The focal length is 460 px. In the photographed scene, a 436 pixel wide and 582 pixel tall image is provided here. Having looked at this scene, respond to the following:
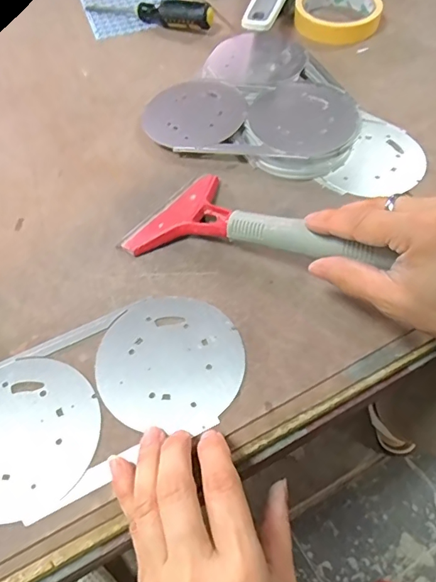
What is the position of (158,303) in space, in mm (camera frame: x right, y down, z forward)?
(-42, 9, 327)

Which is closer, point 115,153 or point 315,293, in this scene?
point 315,293

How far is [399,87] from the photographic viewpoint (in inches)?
18.26

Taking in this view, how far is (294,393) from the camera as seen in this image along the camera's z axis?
0.945ft

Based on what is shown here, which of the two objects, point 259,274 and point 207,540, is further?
point 259,274

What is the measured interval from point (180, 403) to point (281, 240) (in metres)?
0.126

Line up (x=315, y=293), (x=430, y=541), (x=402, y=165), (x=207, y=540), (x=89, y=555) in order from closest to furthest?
1. (x=207, y=540)
2. (x=89, y=555)
3. (x=315, y=293)
4. (x=402, y=165)
5. (x=430, y=541)

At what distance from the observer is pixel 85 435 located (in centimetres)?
27.7

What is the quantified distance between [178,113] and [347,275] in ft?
0.821

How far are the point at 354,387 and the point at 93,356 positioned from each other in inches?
6.70

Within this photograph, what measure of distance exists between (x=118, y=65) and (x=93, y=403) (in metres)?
0.378

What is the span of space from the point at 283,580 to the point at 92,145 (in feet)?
1.225

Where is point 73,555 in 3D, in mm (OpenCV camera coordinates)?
(-78, 142, 250)

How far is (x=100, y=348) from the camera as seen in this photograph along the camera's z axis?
1.014 ft

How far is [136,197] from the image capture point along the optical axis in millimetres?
389

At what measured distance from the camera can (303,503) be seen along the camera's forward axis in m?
0.717

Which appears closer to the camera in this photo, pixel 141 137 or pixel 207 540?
pixel 207 540

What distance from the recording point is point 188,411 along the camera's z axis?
28.2 cm

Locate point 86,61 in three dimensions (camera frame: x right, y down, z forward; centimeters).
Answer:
(-14.4, -25.1, 50.4)

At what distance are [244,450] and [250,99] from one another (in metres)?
0.324

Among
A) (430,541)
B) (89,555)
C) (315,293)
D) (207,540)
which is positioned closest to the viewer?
(207,540)

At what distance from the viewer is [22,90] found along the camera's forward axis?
1.591 feet

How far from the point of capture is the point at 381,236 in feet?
0.824
